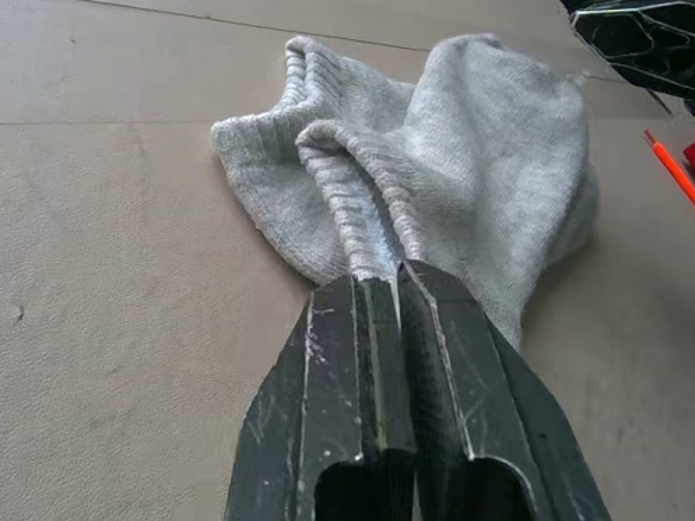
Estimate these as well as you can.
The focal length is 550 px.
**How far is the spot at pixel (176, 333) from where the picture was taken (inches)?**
4.8 inches

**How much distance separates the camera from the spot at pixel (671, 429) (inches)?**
8.0 inches

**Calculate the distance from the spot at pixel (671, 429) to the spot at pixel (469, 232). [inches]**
4.8 inches

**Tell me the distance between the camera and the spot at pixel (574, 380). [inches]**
7.4 inches

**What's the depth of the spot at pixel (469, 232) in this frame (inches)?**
5.9 inches

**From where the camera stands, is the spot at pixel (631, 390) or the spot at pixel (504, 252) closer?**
The spot at pixel (504, 252)

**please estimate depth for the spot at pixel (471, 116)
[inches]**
7.5 inches

